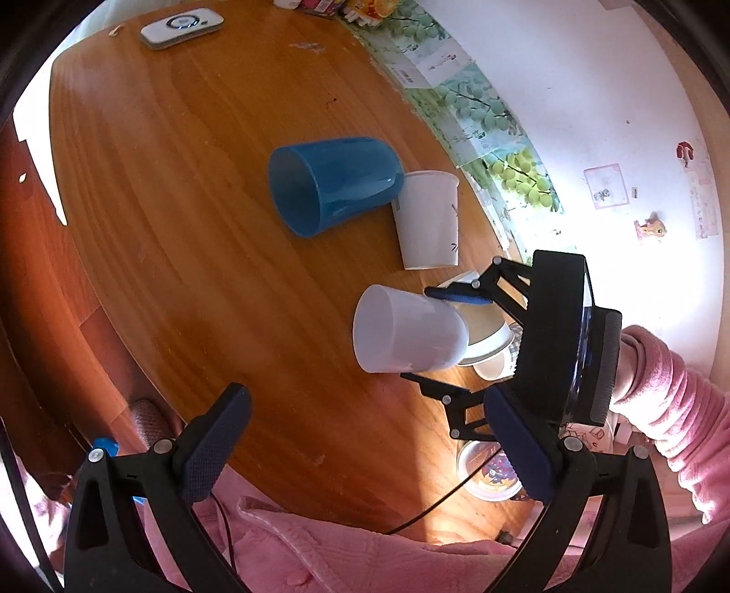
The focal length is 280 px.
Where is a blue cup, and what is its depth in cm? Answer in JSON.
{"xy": [333, 182], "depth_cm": 17.5}
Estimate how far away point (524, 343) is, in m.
0.113
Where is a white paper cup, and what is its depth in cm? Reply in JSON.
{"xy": [427, 218], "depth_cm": 23.5}
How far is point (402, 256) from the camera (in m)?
0.263
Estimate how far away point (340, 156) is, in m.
0.180
